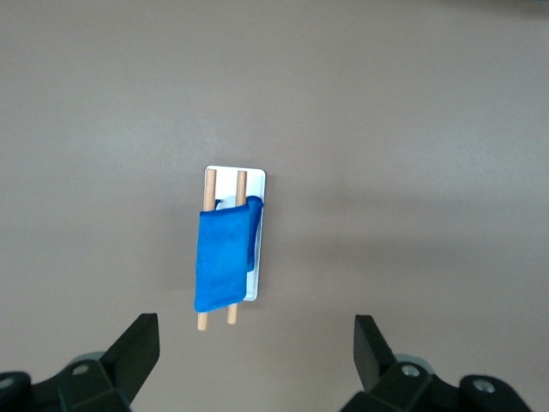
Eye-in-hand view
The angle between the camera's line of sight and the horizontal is 85 deg.
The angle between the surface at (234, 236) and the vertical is 53 deg.
